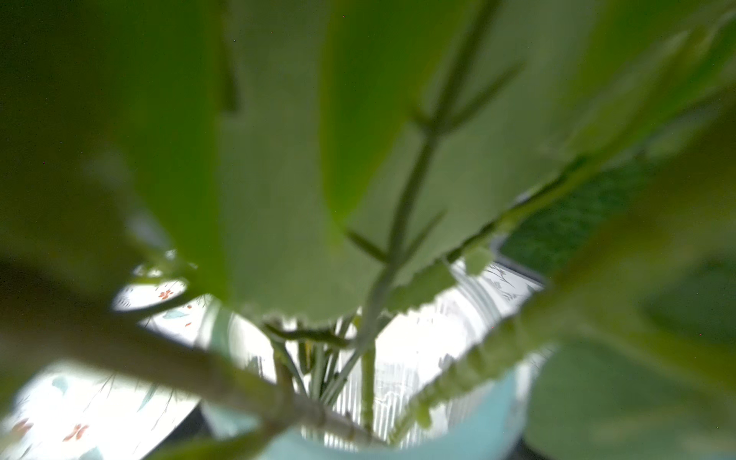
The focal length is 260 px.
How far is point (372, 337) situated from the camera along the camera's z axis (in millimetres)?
95

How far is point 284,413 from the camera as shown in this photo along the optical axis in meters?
0.087

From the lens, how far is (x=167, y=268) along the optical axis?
0.065 meters

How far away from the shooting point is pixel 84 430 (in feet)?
0.679

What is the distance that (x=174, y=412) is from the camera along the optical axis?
0.222 metres

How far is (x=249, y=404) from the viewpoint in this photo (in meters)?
0.076
